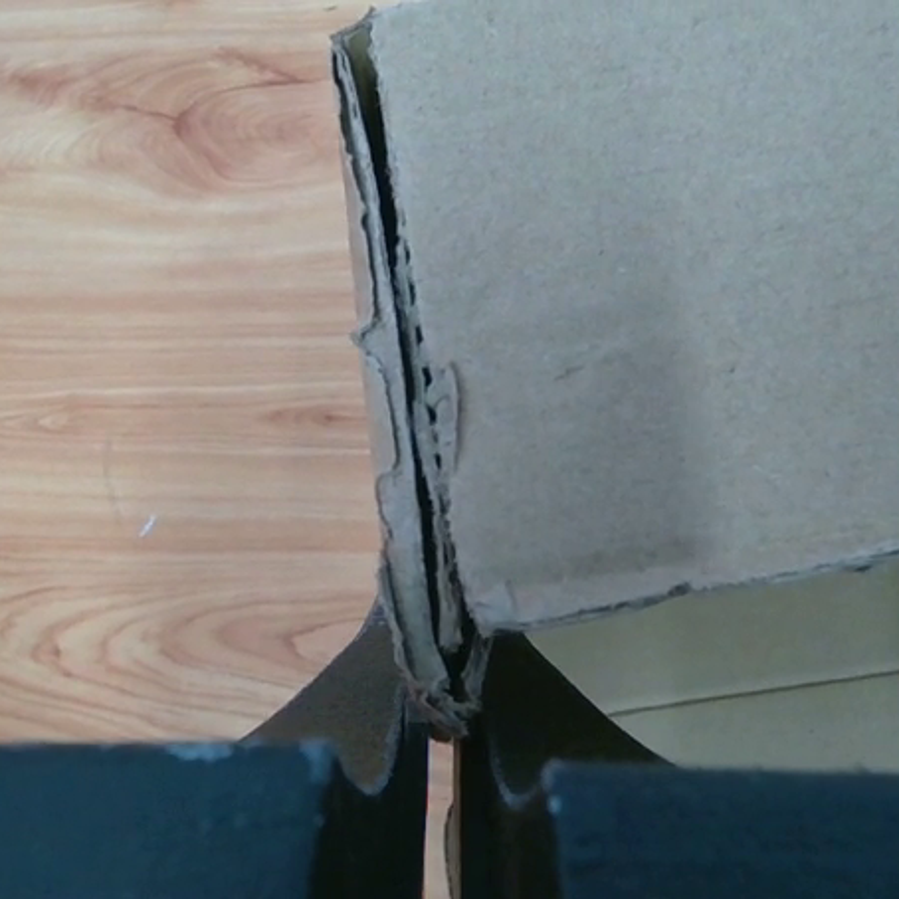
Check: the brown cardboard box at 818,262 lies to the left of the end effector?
No.
